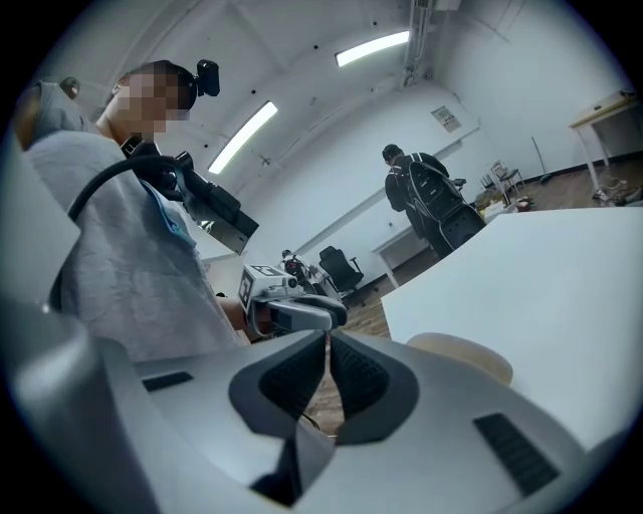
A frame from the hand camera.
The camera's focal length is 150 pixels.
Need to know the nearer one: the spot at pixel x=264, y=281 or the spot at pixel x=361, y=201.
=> the spot at pixel x=264, y=281
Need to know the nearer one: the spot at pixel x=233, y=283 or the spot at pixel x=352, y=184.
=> the spot at pixel x=352, y=184
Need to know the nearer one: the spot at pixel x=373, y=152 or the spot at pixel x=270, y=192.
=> the spot at pixel x=373, y=152
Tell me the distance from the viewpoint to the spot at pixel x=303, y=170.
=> ~8.9 ft
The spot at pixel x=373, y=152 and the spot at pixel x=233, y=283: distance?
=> ~13.3 ft
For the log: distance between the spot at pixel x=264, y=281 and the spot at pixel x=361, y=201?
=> ~8.8 ft
